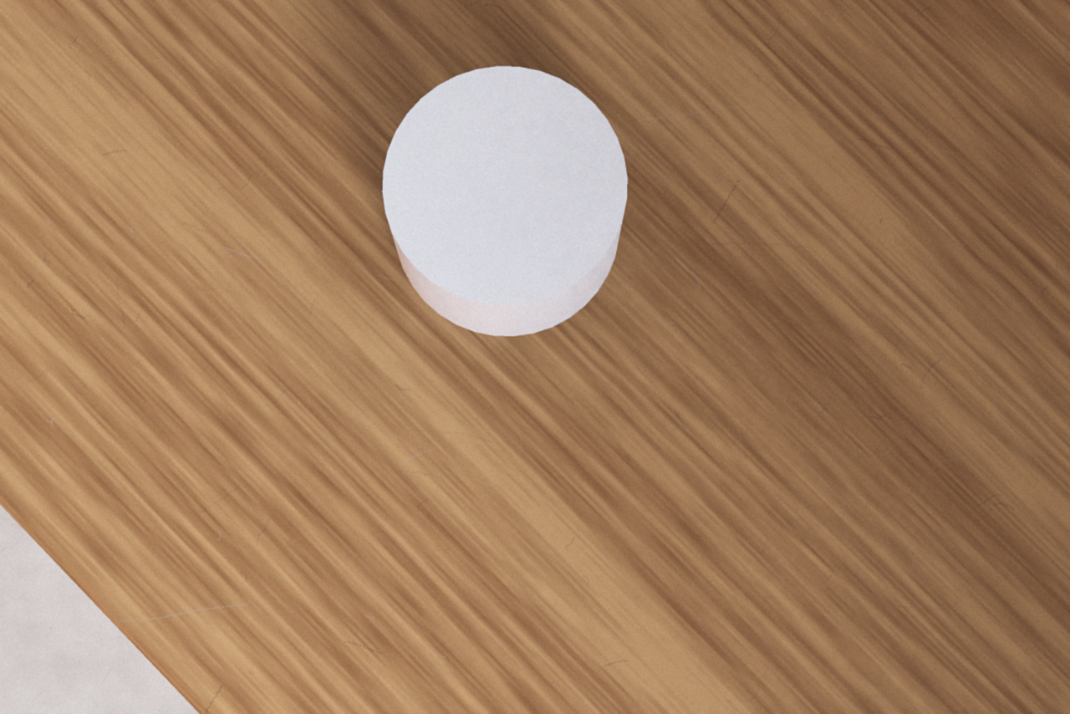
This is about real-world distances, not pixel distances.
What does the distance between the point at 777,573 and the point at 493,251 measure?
104mm

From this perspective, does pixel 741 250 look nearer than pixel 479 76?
No

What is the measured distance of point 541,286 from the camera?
47.0 cm

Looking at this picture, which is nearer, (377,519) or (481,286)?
(481,286)

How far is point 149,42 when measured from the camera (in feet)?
1.713

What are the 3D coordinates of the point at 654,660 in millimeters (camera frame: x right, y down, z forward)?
(28, 71, 500)

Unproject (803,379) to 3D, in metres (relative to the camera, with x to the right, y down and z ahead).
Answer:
(0.064, 0.005, 0.510)

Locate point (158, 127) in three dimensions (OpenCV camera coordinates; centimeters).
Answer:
(-9.1, -5.6, 51.9)

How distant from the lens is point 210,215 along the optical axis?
51.6 cm

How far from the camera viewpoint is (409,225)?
1.550ft

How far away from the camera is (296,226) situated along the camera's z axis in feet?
1.691

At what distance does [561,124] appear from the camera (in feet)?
1.561

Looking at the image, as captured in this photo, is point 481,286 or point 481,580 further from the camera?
point 481,580

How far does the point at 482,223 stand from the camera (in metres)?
0.472

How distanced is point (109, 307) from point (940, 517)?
0.670 feet

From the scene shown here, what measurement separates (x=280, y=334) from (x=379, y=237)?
0.109 ft

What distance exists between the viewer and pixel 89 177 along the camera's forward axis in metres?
0.517

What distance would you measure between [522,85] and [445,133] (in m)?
0.020

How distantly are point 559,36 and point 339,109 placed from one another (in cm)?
5.7

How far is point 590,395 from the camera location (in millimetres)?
509
